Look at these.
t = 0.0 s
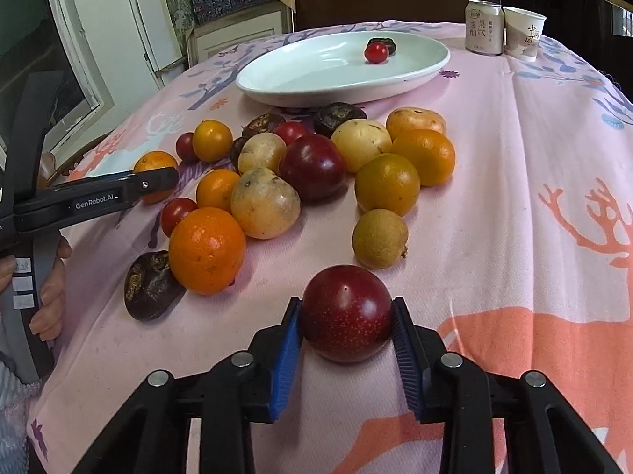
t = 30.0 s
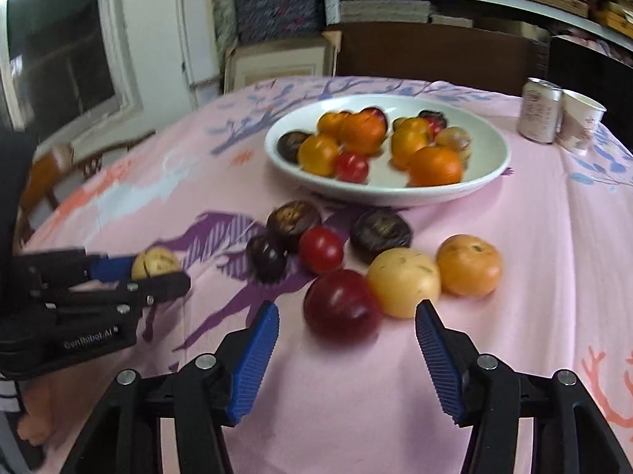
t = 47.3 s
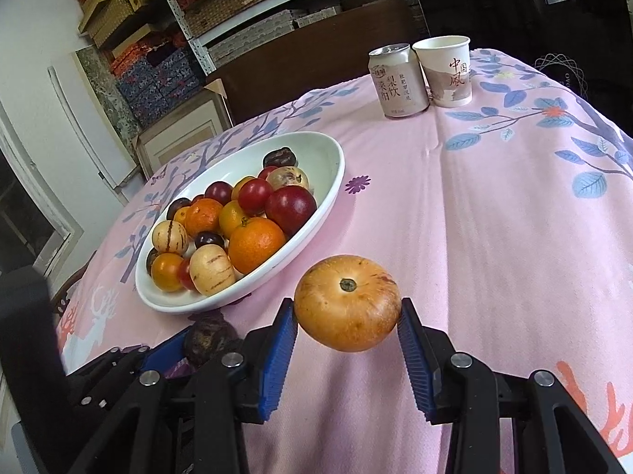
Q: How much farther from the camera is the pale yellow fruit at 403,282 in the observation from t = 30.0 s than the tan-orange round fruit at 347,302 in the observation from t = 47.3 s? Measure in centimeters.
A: 3.8 centimetres
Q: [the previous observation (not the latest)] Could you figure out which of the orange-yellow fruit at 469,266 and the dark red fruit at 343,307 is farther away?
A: the orange-yellow fruit
